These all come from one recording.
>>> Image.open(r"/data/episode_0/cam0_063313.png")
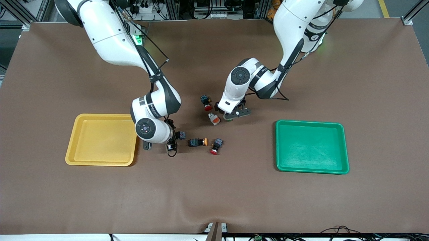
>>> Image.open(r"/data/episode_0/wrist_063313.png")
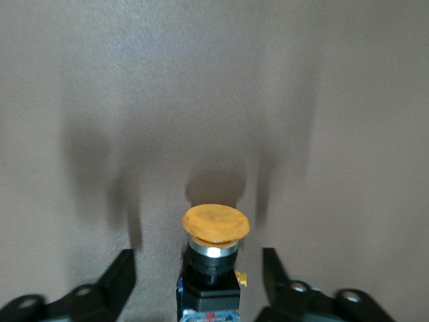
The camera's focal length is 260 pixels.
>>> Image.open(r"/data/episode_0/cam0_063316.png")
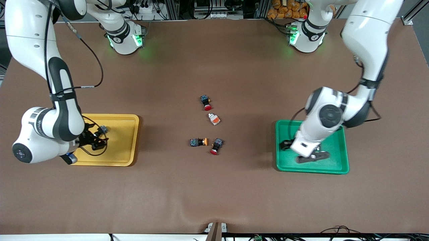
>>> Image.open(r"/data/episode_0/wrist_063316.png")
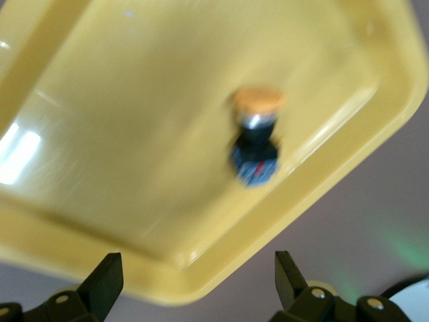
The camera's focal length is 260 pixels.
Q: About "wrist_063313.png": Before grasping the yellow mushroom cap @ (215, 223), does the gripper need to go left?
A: nope
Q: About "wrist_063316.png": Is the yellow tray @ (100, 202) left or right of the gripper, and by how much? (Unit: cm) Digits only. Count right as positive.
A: -9.0
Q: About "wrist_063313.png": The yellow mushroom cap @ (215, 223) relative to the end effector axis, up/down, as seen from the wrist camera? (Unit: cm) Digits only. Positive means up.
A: 2.8
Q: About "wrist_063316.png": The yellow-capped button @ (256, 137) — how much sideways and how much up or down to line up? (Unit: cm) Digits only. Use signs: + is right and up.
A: [4.3, 7.4]
